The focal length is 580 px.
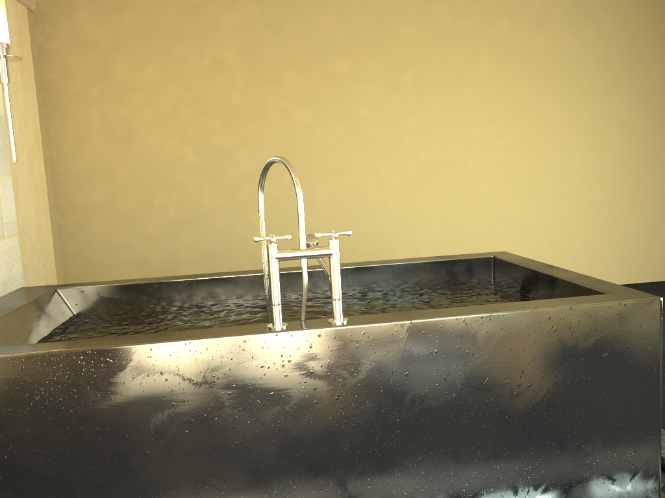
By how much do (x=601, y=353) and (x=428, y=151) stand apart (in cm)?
348

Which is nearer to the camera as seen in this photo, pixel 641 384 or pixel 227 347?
pixel 227 347

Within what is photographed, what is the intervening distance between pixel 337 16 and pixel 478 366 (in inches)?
151

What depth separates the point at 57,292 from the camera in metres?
2.34

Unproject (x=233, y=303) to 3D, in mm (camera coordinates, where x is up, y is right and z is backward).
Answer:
(-266, -414, -2405)

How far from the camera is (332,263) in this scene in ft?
5.03

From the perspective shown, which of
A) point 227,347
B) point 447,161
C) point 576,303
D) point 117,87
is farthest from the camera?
point 447,161

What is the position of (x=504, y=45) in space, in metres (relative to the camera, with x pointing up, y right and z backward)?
(1.66, 1.47, -4.92)

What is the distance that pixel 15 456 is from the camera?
1448 mm

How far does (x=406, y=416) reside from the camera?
1.57m

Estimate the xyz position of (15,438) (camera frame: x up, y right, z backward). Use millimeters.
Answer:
(-496, -795, -1443)

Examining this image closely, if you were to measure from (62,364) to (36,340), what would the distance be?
2.08ft

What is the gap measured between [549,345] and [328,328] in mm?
622

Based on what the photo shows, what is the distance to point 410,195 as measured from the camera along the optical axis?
4.95 meters

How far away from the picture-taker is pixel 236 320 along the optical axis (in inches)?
83.1

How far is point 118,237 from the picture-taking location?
4.68 meters

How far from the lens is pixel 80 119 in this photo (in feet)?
14.9

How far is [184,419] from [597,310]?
116cm

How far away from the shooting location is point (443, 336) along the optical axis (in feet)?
5.11

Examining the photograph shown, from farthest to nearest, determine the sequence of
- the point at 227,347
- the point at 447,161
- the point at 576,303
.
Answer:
the point at 447,161, the point at 576,303, the point at 227,347

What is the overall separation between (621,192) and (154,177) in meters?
4.08

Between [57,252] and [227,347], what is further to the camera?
[57,252]

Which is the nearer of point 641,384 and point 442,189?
point 641,384
